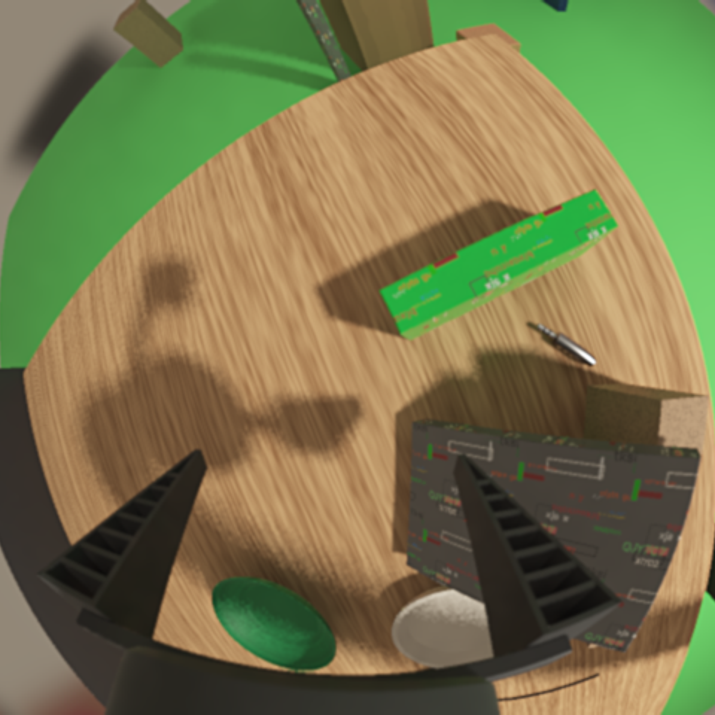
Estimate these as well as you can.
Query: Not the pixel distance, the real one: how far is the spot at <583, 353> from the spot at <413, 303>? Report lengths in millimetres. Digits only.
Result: 108
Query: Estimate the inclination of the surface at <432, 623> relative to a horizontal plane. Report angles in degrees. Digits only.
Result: 0
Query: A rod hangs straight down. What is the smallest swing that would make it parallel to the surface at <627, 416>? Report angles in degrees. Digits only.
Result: 0
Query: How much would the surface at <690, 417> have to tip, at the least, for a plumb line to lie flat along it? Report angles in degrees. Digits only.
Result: 90
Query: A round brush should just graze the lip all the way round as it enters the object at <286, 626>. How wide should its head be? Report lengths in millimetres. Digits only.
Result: 110
